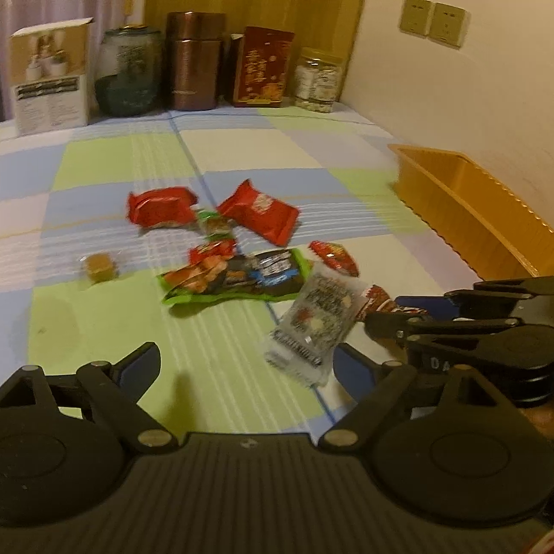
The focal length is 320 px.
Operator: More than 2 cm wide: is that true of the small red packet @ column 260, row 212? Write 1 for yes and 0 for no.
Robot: 1
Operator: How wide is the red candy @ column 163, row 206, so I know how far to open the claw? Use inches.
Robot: 1.3 in.
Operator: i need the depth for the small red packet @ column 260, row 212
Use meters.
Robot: 0.278 m.
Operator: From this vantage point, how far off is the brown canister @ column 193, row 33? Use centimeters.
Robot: 43.1 cm.
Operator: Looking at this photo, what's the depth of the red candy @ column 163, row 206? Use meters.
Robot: 0.268 m.
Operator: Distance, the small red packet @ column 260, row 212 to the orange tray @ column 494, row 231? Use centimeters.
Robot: 23.6 cm.
